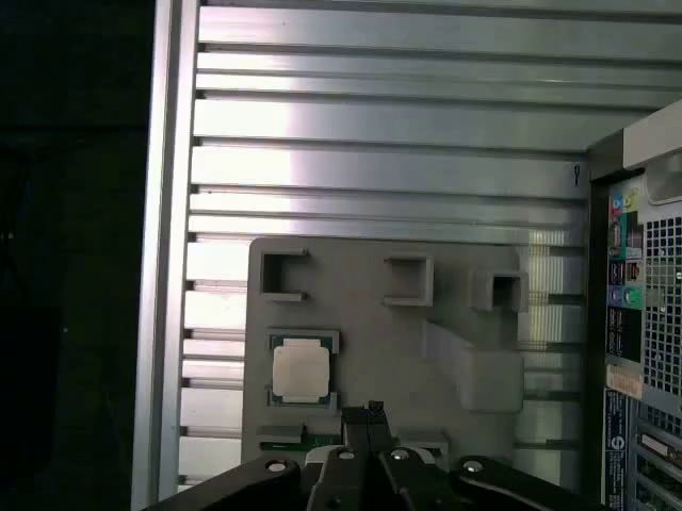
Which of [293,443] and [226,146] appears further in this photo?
[226,146]

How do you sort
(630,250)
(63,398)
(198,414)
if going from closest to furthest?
(630,250) → (198,414) → (63,398)

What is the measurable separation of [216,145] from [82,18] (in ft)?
3.969

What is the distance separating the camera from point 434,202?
1.146 feet

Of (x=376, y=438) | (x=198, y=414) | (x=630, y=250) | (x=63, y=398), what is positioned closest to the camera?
(x=376, y=438)

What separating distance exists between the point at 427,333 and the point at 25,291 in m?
1.273

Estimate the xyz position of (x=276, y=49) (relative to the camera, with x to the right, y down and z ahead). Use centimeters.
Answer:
(-5.3, -17.7, 35.4)

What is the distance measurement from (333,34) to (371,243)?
17.9cm

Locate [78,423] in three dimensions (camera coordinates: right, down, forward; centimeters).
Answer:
(-73.6, 46.2, 118.2)

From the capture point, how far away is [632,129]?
28.4cm

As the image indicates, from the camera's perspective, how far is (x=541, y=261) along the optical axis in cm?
34.7

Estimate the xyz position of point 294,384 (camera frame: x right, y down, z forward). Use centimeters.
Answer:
(-3.4, 9.6, 32.3)

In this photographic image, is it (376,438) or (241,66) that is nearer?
(376,438)

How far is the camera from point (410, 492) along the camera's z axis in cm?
9.0

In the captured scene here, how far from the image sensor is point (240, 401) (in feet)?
1.131

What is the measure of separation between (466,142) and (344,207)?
0.114m

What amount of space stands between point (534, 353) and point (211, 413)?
26.9 centimetres

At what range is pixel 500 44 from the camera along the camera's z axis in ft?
1.155

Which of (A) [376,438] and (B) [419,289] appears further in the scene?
(B) [419,289]

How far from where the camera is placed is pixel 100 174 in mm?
1194

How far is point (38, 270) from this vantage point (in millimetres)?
1191

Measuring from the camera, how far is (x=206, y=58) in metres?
0.353

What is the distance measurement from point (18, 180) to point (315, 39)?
44.67 inches
